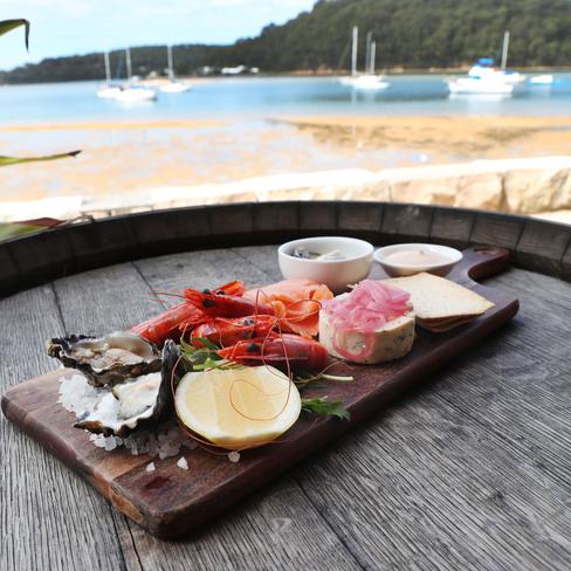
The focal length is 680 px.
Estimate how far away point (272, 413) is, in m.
0.353
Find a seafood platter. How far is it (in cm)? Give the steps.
Pixel: (254, 373)
Edge pixels: (50, 451), (507, 261)
Apparent size = sqrt((507 - 50)^2 + (451 - 261)^2) = 495 px
Physical size ≈ 29.2 cm
Distance from the camera = focal length * physical size / apparent size = 680 * 29.2 / 495 = 40.1 cm
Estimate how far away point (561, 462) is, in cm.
35.6
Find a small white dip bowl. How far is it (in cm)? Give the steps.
Pixel: (328, 267)
Edge pixels: (279, 260), (372, 261)
Apparent size = sqrt((372 - 279)^2 + (261 - 260)^2) = 93 px
Physical size ≈ 7.3 cm
Distance from the camera = focal length * physical size / apparent size = 680 * 7.3 / 93 = 53.4 cm
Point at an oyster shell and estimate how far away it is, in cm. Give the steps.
Pixel: (107, 356)
Edge pixels: (47, 351), (160, 360)
Apparent size = sqrt((160 - 47)^2 + (360 - 351)^2) = 113 px
Physical size ≈ 6.7 cm
Distance from the camera = focal length * physical size / apparent size = 680 * 6.7 / 113 = 40.3 cm
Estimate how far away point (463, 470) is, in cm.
35.2
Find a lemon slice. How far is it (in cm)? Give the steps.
Pixel: (238, 405)
Edge pixels: (176, 404), (301, 406)
Apparent size = sqrt((301 - 176)^2 + (406 - 404)^2) = 125 px
Physical size ≈ 6.6 cm
Distance from the camera = focal length * physical size / apparent size = 680 * 6.6 / 125 = 35.9 cm
